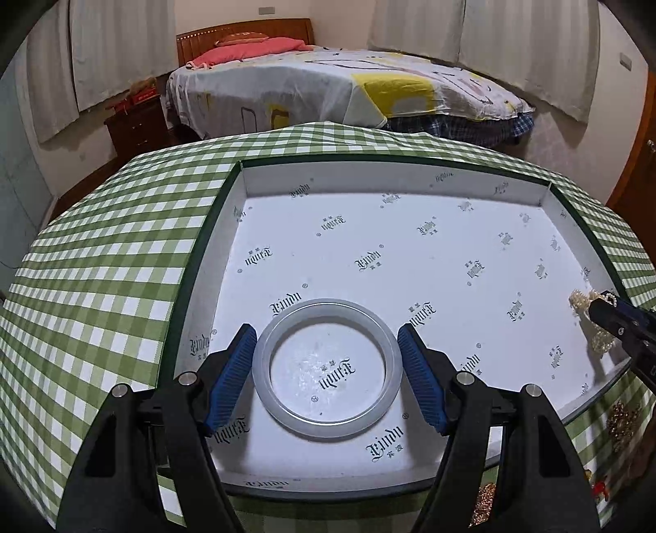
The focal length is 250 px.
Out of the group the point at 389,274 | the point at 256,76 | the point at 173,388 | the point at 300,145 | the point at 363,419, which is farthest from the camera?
the point at 256,76

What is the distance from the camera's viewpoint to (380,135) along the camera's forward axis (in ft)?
1.08

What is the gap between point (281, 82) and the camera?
43.7cm

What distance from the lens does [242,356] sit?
0.313 feet

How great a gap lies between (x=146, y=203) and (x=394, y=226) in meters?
0.25

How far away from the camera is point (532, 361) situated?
0.11 meters

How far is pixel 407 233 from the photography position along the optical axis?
0.18 m

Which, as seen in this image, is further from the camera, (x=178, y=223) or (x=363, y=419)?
(x=178, y=223)

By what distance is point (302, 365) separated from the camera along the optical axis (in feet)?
0.38

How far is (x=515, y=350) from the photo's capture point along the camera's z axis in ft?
0.38

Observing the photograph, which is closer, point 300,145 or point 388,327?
point 388,327

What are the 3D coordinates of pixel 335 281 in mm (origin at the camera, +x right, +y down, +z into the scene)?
(4, 10, 150)

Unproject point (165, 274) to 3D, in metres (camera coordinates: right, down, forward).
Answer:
(-0.117, 0.007, 0.154)

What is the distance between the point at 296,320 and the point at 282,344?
0.01 metres

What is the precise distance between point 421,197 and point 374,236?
0.231 ft

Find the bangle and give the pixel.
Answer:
[327, 363]

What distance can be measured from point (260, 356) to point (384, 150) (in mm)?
237

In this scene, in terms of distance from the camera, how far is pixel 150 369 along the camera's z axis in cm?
11.0
